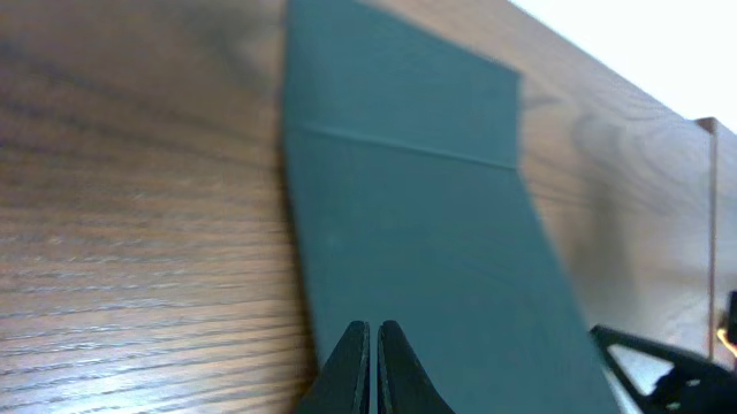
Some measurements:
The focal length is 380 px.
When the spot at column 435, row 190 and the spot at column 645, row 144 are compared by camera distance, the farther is the spot at column 645, row 144.
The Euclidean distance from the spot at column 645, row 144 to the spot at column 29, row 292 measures 603 millimetres.
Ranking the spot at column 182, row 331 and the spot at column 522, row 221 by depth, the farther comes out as the spot at column 522, row 221.
